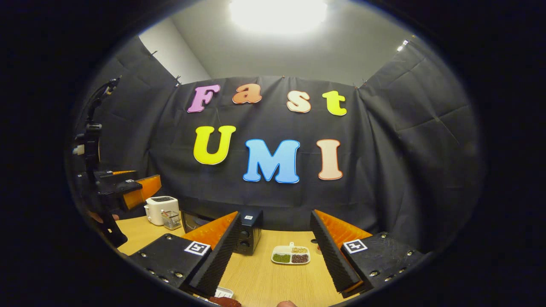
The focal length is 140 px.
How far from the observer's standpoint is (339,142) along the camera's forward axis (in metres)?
0.903

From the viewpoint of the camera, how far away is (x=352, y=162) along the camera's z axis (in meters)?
0.852

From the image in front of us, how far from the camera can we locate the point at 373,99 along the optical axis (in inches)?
36.56

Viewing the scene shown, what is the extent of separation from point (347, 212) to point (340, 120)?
2.573 ft

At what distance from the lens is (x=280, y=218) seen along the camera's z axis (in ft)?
2.441

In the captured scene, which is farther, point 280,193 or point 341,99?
point 341,99

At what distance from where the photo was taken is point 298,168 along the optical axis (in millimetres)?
844

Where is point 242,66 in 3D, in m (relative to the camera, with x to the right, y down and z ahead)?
(-0.634, -1.978, 2.097)

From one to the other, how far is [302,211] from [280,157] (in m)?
0.404

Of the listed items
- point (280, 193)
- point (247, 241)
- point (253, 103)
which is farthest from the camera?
point (253, 103)

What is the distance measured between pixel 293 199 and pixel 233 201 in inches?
14.48

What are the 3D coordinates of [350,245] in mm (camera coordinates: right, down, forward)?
(49, 65, 61)

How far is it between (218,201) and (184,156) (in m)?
0.444

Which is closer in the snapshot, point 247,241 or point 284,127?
point 247,241

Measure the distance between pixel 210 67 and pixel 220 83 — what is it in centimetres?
179.0

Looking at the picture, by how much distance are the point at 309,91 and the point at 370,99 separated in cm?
60.1

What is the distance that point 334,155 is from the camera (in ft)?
2.843

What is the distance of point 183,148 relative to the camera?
0.860 metres

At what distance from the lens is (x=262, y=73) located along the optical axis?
7.489 ft

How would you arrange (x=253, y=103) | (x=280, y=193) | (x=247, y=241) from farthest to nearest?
1. (x=253, y=103)
2. (x=280, y=193)
3. (x=247, y=241)

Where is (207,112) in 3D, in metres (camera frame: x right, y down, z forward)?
(-0.541, -0.395, 0.962)

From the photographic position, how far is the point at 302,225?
0.724 meters

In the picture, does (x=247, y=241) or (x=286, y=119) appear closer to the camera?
(x=247, y=241)
